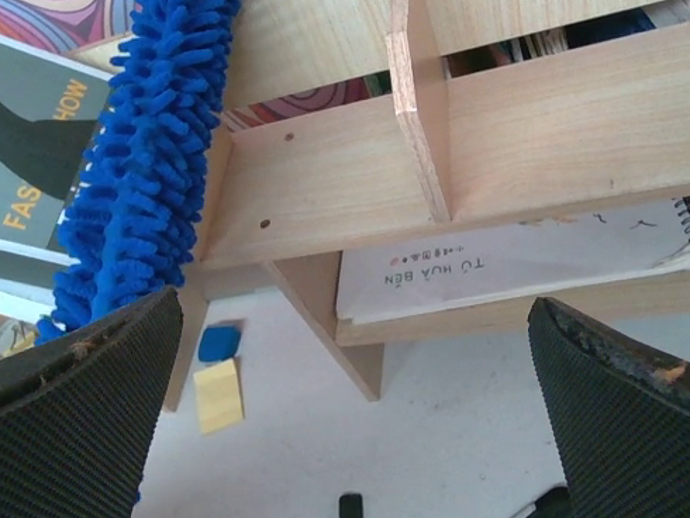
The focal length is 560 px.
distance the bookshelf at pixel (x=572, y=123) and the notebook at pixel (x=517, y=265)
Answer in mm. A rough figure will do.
approximately 125 millimetres
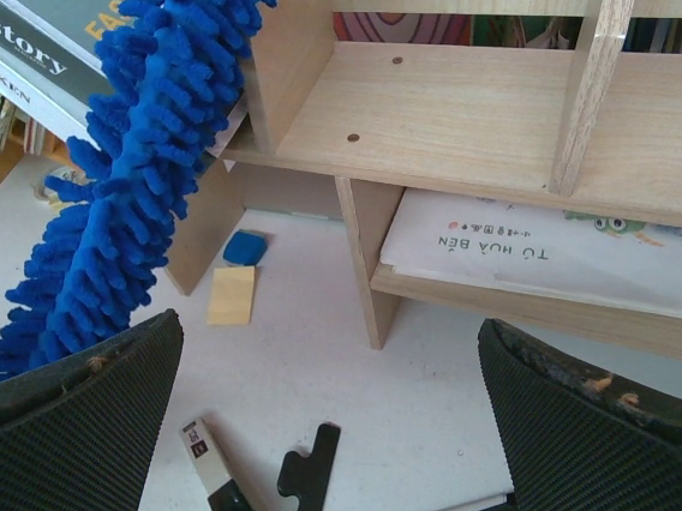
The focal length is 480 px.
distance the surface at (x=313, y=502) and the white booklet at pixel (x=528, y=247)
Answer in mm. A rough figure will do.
approximately 280 millimetres
